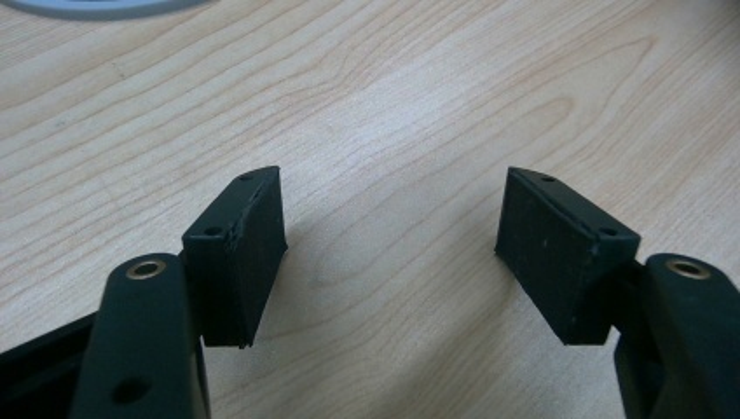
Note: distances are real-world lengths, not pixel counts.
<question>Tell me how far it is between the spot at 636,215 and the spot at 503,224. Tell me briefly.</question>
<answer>4.7 centimetres</answer>
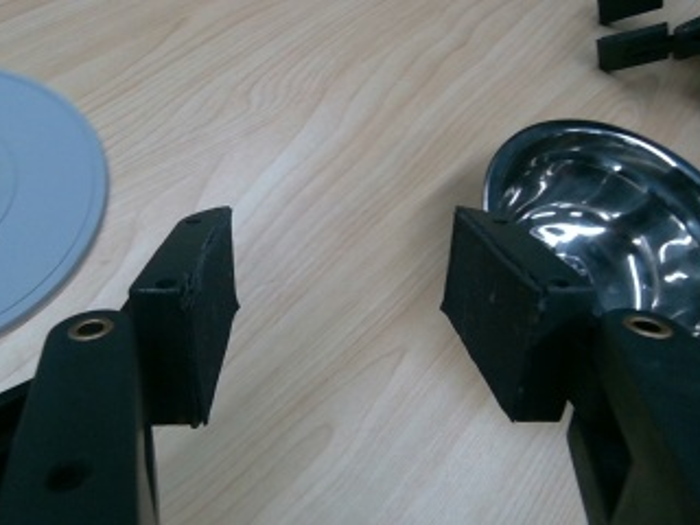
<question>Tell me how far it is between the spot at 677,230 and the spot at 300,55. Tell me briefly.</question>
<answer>22.9 centimetres</answer>
